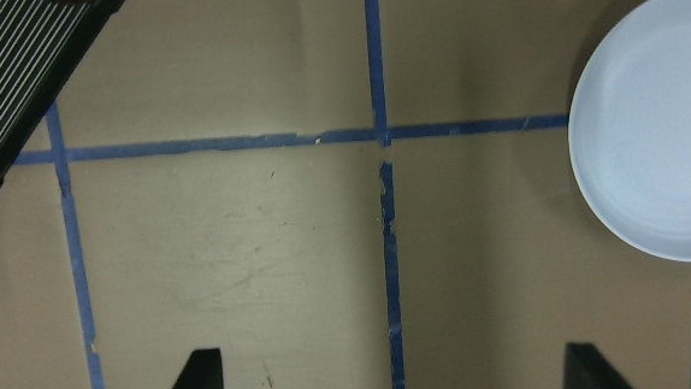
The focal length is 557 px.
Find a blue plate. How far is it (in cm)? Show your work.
Pixel: (660, 114)
Endpoints: (647, 0), (647, 253)
Apparent size = 253 - 0 = 253 px
Real size: about 18.0 cm
Distance from the camera = focal length * real size / apparent size = 557 * 18.0 / 253 = 39.6 cm
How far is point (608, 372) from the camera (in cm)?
12.8
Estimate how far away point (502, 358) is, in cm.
44.5
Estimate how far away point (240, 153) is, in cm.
41.5
